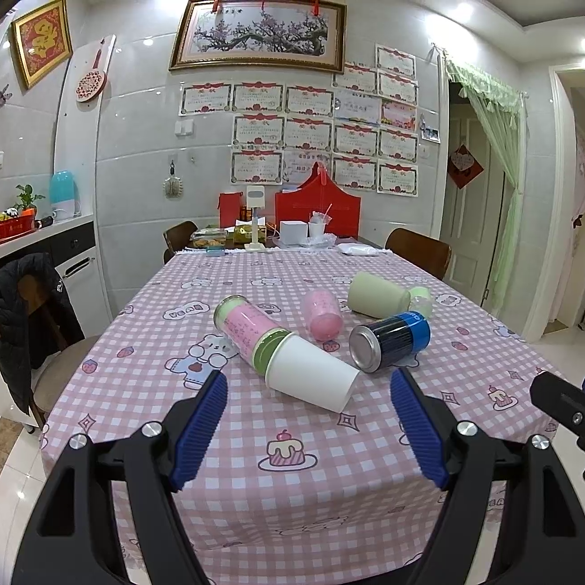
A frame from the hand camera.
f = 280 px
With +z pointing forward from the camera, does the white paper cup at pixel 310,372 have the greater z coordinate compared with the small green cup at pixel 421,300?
no
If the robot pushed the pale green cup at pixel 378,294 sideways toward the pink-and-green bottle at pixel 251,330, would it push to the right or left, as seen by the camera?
left
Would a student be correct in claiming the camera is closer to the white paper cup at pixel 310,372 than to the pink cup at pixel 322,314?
yes
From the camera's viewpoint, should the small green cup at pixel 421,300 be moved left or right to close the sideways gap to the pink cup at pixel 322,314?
left
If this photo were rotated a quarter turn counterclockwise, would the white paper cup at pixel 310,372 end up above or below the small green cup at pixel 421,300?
below
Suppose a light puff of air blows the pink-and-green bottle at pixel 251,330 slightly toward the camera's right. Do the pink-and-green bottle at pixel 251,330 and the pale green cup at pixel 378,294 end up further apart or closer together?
closer together
